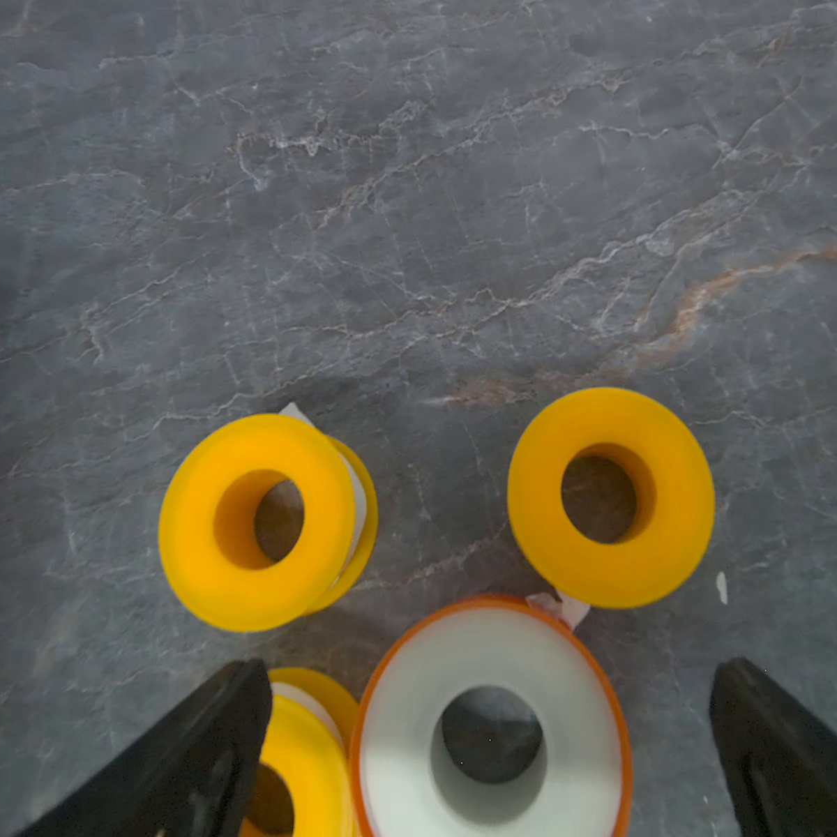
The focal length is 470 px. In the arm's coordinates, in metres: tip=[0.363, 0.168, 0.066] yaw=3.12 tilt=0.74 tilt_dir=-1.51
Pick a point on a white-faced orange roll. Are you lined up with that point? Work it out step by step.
White-faced orange roll: pixel (487, 725)
Spot straight below the gripper: (500, 654)
Error right in the image ≈ -0.005 m
Error up in the image ≈ -0.023 m
Image right, in the arm's axes = (cos(yaw), sin(yaw)) = (cos(3.12), sin(3.12)) = (-1.000, 0.022)
Image up, in the arm's axes = (-sin(yaw), cos(yaw)) = (-0.022, -1.000)
Move = error right × image right + error up × image up = -0.005 × (-1.000, 0.022) + (-0.023) × (-0.022, -1.000) = (0.006, 0.023) m
Target = tip + move = (0.363, 0.168) + (0.006, 0.023) = (0.369, 0.191) m
Distance to move = √(0.006² + 0.023²) = 0.024 m
Lined up (within 0.02 m)? 0.024 ≥ 0.02, so no
